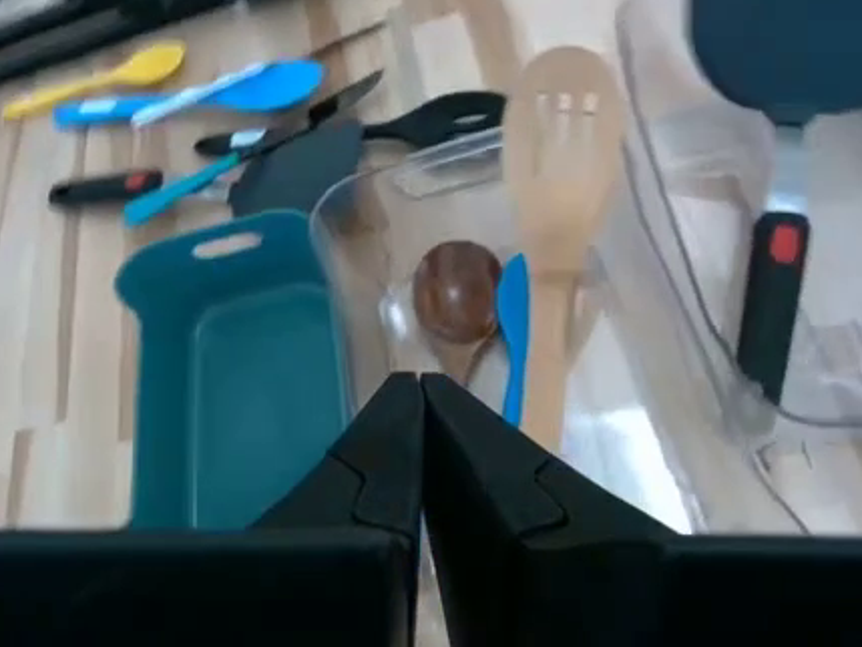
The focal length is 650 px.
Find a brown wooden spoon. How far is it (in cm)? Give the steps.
Position in the image: (459, 272)
Opposite edges: (417, 311), (496, 314)
Apparent size = √((496 - 417)² + (314 - 311)²) = 79 px
Physical size ≈ 4.8 cm
Depth = focal length · physical size / apparent size = 650 · 4.8 / 79 = 39.5 cm
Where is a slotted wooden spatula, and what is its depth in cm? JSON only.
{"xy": [565, 107], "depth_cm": 33.3}
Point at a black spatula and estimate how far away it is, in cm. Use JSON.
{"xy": [828, 7], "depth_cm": 33.3}
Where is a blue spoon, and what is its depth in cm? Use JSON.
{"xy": [280, 87], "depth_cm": 52.7}
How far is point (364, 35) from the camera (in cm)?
55.1
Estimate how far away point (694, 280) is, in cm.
39.0
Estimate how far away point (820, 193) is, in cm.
39.1
